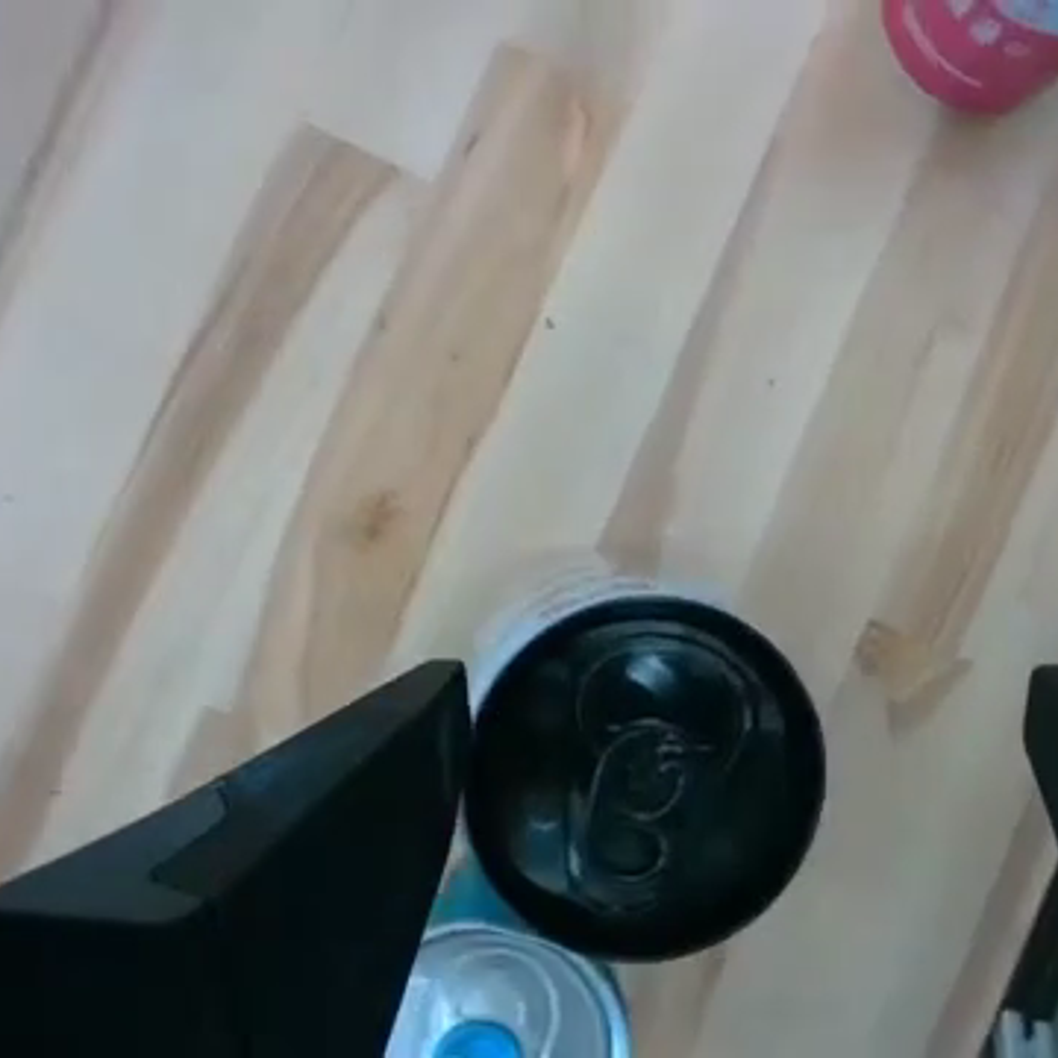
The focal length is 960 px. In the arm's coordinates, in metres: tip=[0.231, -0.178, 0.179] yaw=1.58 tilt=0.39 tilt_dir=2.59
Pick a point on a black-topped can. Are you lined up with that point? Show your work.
Black-topped can: at (645, 780)
Where the gripper would land: (692, 668)
Offset right in the image ≈ -0.006 m
Offset up in the image ≈ -0.016 m
Image right, in the arm's axes = (cos(yaw), sin(yaw)) = (cos(1.58), sin(1.58)) = (-0.009, 1.000)
Image up, in the arm's axes = (-sin(yaw), cos(yaw)) = (-1.000, -0.009)
Move = offset right × image right + offset up × image up = -0.006 × (-0.009, 1.000) + (-0.016) × (-1.000, -0.009) = (0.016, -0.006) m
Goal = tip + move = (0.231, -0.178) + (0.016, -0.006) = (0.247, -0.184) m
Distance to move = √(0.016² + (-0.006)²) = 0.017 m
Lined up (within 0.02 m)? 0.017 < 0.02, so yes
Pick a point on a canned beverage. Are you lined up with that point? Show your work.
Canned beverage: at (509, 1000)
Where the gripper would land: (692, 668)
Offset right in the image ≈ -0.026 m
Offset up in the image ≈ -0.060 m
Image right, in the arm's axes = (cos(yaw), sin(yaw)) = (cos(1.58), sin(1.58)) = (-0.009, 1.000)
Image up, in the arm's axes = (-sin(yaw), cos(yaw)) = (-1.000, -0.009)
Move = offset right × image right + offset up × image up = -0.026 × (-0.009, 1.000) + (-0.060) × (-1.000, -0.009) = (0.060, -0.025) m
Goal = tip + move = (0.231, -0.178) + (0.060, -0.025) = (0.291, -0.203) m
Distance to move = √(0.060² + (-0.025)²) = 0.065 m
Lined up (within 0.02 m)? 0.065 ≥ 0.02, so no
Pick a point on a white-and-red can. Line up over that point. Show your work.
White-and-red can: at (985, 48)
Where the gripper would land: (692, 668)
Offset right in the image ≈ 0.117 m
Offset up in the image ≈ 0.156 m
Image right, in the arm's axes = (cos(yaw), sin(yaw)) = (cos(1.58), sin(1.58)) = (-0.009, 1.000)
Image up, in the arm's axes = (-sin(yaw), cos(yaw)) = (-1.000, -0.009)
Move = offset right × image right + offset up × image up = 0.117 × (-0.009, 1.000) + 0.156 × (-1.000, -0.009) = (-0.157, 0.116) m
Goal = tip + move = (0.231, -0.178) + (-0.157, 0.116) = (0.074, -0.062) m
Distance to move = √((-0.157)² + 0.116²) = 0.195 m
Lined up before moving (within 0.02 m)? 0.195 ≥ 0.02, so no
